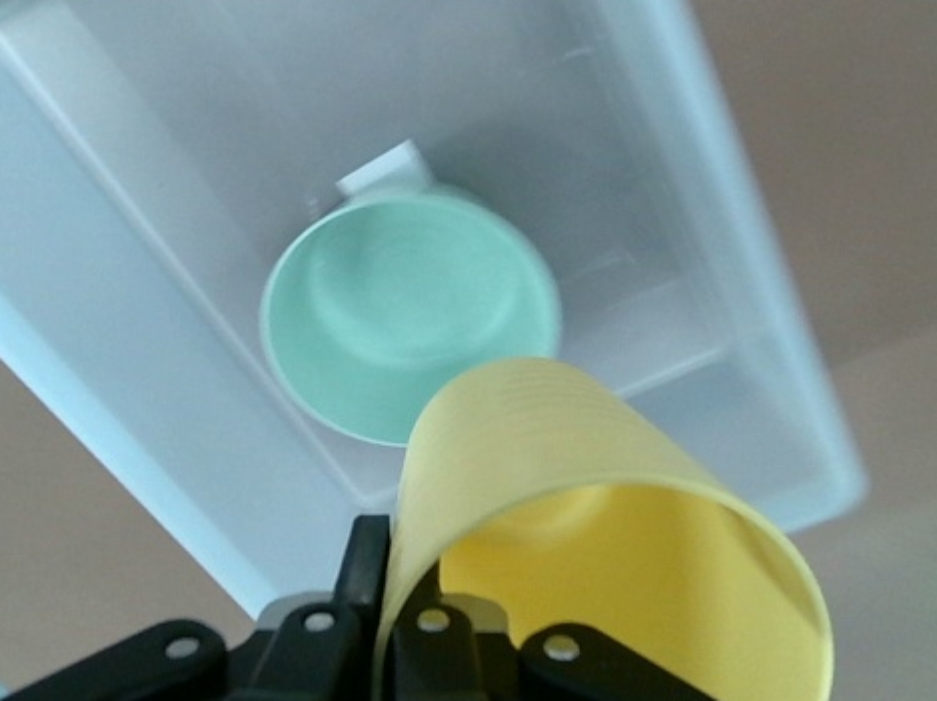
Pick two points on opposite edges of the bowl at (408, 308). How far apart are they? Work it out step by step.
Actual size ~ 11.9 cm
Edges: (280, 380), (521, 233)
Size in pixels = sqrt((521 - 280)**2 + (380 - 233)**2) = 282 px
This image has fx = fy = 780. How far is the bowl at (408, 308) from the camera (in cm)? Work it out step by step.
Distance = focal length * actual size / size in pixels = 780 * 11.9 / 282 = 32.9 cm
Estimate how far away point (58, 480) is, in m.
0.402
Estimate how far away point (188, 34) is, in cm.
30.4
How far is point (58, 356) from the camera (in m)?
0.328
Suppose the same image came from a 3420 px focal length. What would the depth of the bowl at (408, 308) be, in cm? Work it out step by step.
Distance = focal length * actual size / size in pixels = 3420 * 11.9 / 282 = 144.3 cm
